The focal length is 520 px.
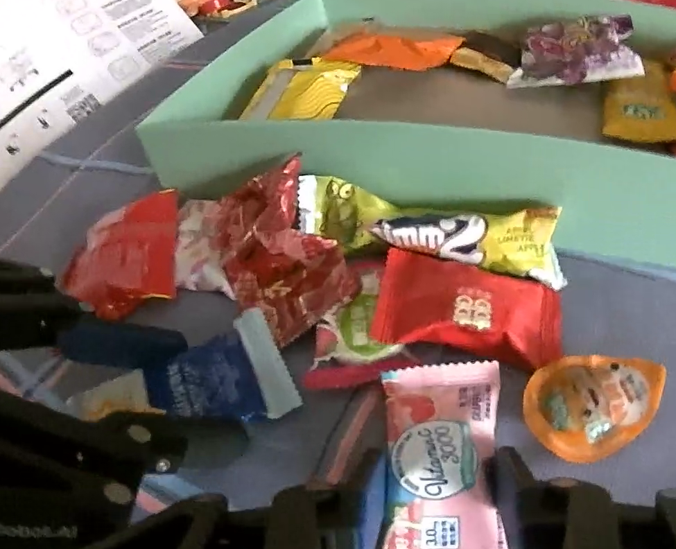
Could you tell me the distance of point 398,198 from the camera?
237 millimetres

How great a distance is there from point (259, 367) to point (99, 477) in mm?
86

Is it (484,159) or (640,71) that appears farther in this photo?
(640,71)

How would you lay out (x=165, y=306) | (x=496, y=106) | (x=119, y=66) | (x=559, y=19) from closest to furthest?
(x=165, y=306), (x=496, y=106), (x=559, y=19), (x=119, y=66)

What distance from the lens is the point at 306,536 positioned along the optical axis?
71 mm

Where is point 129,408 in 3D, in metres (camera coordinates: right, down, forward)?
(-0.084, 0.049, 0.187)

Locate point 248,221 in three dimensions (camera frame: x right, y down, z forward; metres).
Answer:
(-0.041, -0.025, 0.234)

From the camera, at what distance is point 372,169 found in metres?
0.23

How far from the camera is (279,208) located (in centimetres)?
21.7

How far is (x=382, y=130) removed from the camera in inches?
8.38

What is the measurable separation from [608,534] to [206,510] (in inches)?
2.65

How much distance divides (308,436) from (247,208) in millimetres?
110

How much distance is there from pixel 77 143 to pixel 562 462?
0.46 meters

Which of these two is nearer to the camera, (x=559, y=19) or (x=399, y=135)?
(x=399, y=135)

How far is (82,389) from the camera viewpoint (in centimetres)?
22.1

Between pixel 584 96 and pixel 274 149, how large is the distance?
210mm

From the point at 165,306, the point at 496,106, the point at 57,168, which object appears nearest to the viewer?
the point at 165,306

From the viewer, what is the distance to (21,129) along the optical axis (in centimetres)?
48.6

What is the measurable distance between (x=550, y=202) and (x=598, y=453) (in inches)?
4.30

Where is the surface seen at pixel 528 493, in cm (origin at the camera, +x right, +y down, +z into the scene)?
(3.6, 4.2, 8.9)

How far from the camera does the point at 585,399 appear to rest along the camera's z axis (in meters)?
0.15

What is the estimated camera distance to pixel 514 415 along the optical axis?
0.17m
